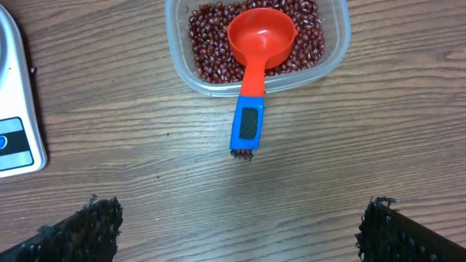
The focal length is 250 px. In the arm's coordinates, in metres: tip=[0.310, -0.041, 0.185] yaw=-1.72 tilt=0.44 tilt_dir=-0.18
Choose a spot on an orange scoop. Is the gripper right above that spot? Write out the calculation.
Orange scoop: pixel (262, 31)
Going straight down, the gripper lands at: (242, 153)
Error right in the image ≈ 0.021 m
Error up in the image ≈ 0.133 m
Image right, in the arm's axes = (cos(yaw), sin(yaw)) = (cos(-1.72), sin(-1.72)) = (-0.149, -0.989)
Image up, in the arm's axes = (-sin(yaw), cos(yaw)) = (0.989, -0.149)
Move = error right × image right + error up × image up = 0.021 × (-0.149, -0.989) + 0.133 × (0.989, -0.149) = (0.128, -0.041) m
New position = tip + move = (0.310, -0.041) + (0.128, -0.041) = (0.438, -0.082) m
Distance to move = √(0.128² + (-0.041)²) = 0.134 m
Lined up (within 0.02 m)? 0.134 ≥ 0.02, so no
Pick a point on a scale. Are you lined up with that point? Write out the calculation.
Scale: pixel (23, 154)
Going straight down, the gripper lands at: (242, 153)
Error right in the image ≈ -0.245 m
Error up in the image ≈ -0.001 m
Image right, in the arm's axes = (cos(yaw), sin(yaw)) = (cos(-1.72), sin(-1.72)) = (-0.149, -0.989)
Image up, in the arm's axes = (-sin(yaw), cos(yaw)) = (0.989, -0.149)
Move = error right × image right + error up × image up = -0.245 × (-0.149, -0.989) + (-0.001) × (0.989, -0.149) = (0.036, 0.242) m
New position = tip + move = (0.310, -0.041) + (0.036, 0.242) = (0.346, 0.201) m
Distance to move = √(0.036² + 0.242²) = 0.245 m
Lined up (within 0.02 m)? 0.245 ≥ 0.02, so no
